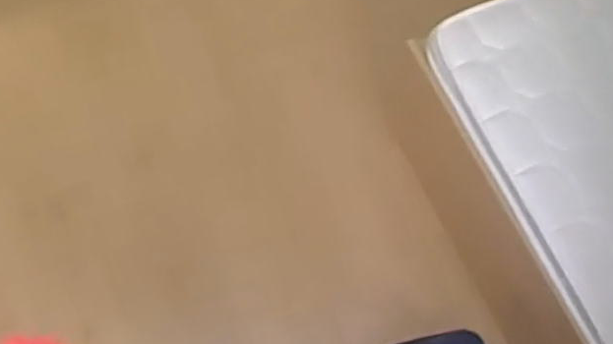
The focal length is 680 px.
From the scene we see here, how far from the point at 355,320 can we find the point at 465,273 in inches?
13.00

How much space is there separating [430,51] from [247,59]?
3.537 ft

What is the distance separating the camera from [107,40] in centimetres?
245.2

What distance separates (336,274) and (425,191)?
391 mm

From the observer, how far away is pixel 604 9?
1801mm

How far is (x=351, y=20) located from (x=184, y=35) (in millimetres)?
618

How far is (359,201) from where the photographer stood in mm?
1883

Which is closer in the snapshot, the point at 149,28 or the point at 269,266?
the point at 269,266

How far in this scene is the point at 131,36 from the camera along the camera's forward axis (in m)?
2.462

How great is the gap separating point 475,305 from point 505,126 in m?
0.537

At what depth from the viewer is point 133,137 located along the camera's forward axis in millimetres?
2158

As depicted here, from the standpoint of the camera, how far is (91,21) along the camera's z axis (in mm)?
2430

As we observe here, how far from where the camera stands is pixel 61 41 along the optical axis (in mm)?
2423

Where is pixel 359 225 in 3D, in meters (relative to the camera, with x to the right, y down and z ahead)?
(0.139, 0.145, 1.809)

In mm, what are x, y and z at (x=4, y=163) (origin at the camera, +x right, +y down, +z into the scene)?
(-862, -23, 1889)

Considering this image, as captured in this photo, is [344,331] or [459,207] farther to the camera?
[459,207]

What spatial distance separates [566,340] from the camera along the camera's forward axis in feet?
5.358

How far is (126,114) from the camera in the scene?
226.9cm

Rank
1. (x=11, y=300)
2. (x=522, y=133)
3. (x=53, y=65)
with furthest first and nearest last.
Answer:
(x=53, y=65) → (x=11, y=300) → (x=522, y=133)

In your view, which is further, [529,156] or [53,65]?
[53,65]

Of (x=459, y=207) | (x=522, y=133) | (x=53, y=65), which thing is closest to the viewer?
(x=522, y=133)

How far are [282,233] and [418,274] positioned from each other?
14.66 inches

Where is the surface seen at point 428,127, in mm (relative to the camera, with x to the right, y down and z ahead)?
(367, -134, 2093)
